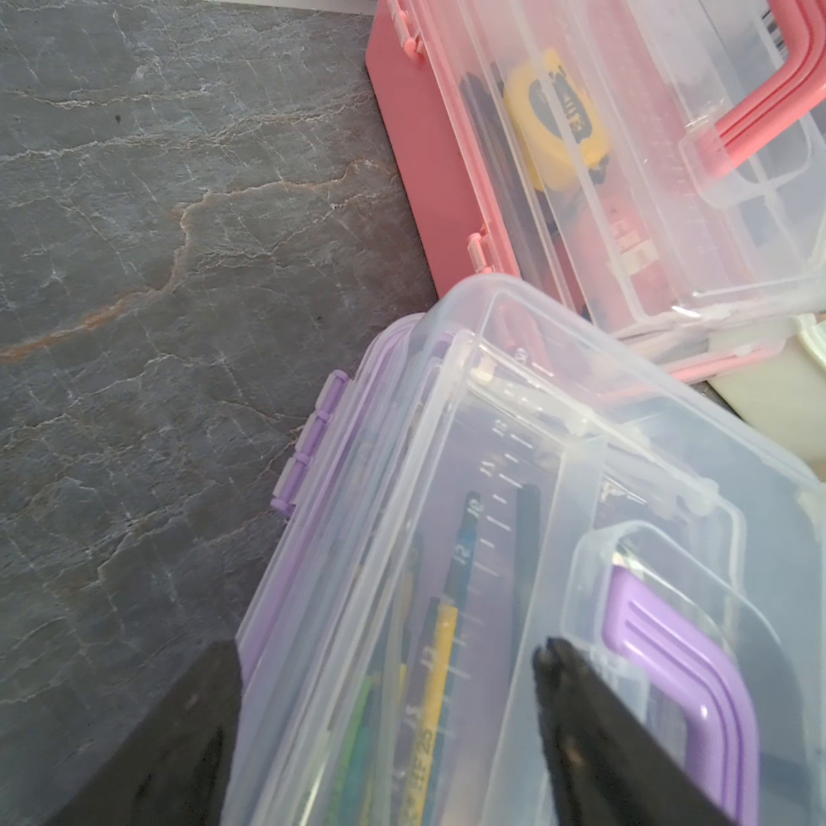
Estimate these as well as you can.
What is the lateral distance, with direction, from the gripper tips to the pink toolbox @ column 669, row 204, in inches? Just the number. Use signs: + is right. 4.2
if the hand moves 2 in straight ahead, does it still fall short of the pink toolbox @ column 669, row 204 yes
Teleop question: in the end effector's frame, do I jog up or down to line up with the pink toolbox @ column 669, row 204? up
